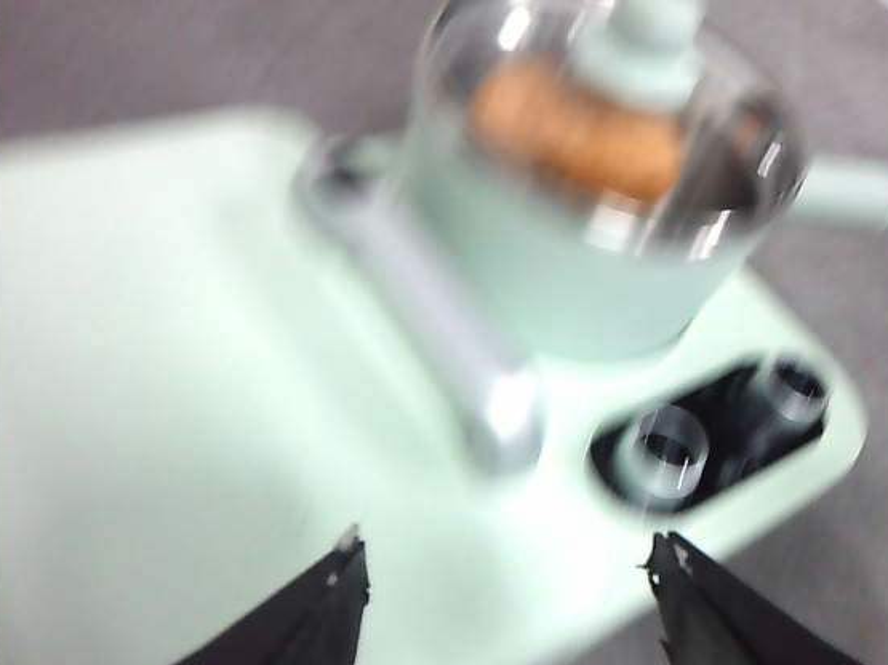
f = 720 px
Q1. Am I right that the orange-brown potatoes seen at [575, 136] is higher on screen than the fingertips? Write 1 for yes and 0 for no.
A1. 1

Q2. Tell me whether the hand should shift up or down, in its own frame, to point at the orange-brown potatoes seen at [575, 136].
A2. up

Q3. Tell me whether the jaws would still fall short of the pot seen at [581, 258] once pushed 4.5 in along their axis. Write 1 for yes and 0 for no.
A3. 1

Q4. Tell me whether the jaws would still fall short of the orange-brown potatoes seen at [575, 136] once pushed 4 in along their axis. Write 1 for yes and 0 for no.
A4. 1

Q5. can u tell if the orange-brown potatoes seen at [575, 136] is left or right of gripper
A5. right

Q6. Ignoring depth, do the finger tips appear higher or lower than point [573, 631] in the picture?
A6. higher

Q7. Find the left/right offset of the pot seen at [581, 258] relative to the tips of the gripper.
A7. right by 0.9 in

